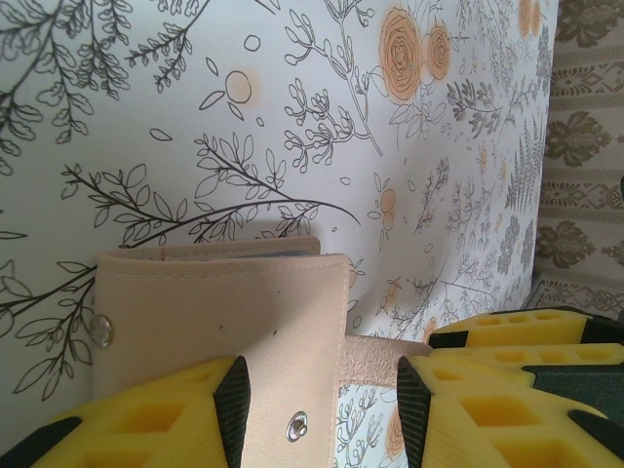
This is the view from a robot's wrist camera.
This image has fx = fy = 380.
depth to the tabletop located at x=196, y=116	9.8 cm
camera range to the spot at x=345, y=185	15.1 cm
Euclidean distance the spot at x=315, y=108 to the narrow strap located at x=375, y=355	8.9 cm
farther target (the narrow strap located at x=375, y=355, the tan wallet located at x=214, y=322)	the narrow strap
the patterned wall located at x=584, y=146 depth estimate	46.6 cm
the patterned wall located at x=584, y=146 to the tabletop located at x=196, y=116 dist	52.4 cm
